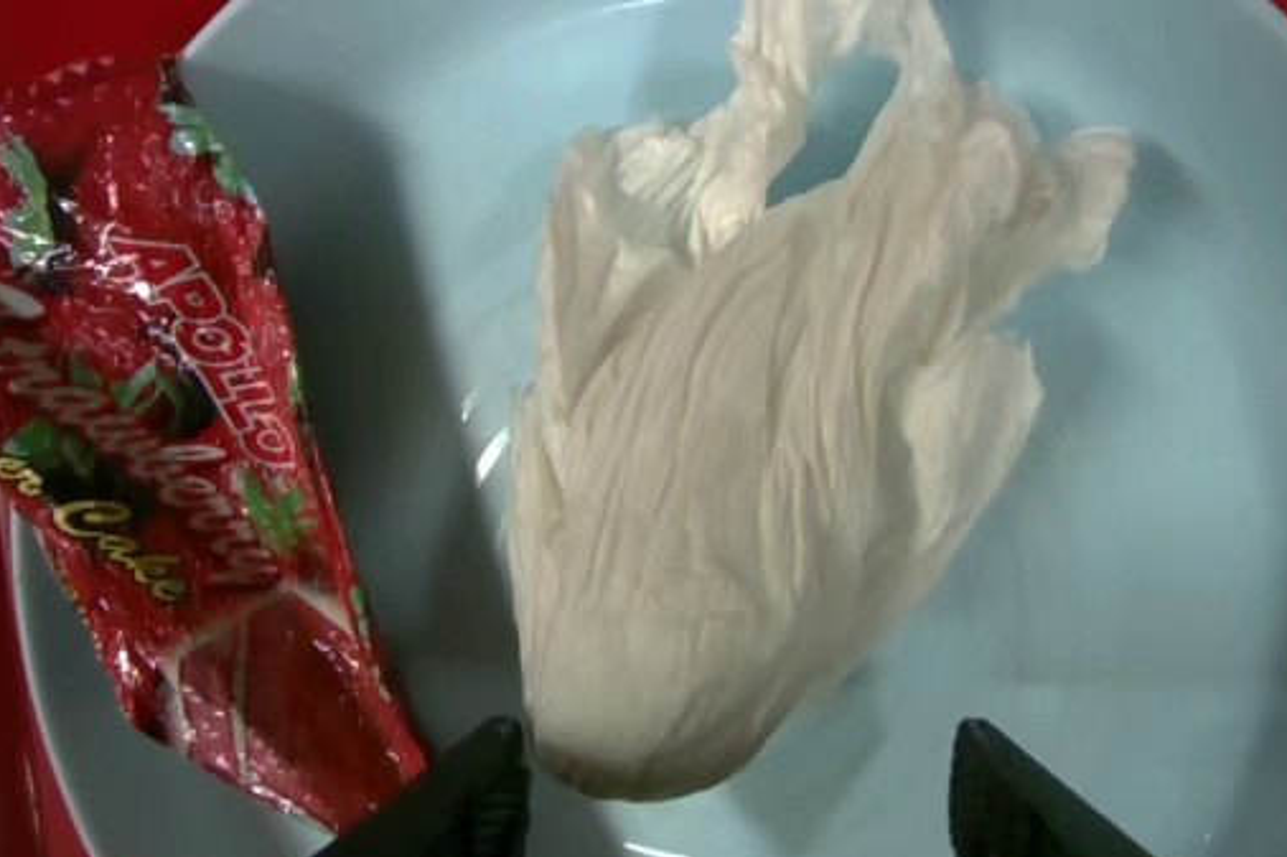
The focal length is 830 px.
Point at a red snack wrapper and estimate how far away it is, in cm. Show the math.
Position in the image: (115, 370)
Edge pixels: (31, 87), (237, 784)
Span in pixels = sqrt((237 - 31)^2 + (784 - 87)^2) = 727 px
True span ≈ 9.1 cm
Depth = focal length * true span / span in pixels = 830 * 9.1 / 727 = 10.4 cm
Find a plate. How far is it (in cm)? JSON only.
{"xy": [1239, 609], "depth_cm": 9.9}
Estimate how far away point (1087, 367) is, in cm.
9.8
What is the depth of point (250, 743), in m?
0.112
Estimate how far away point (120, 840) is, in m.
0.120
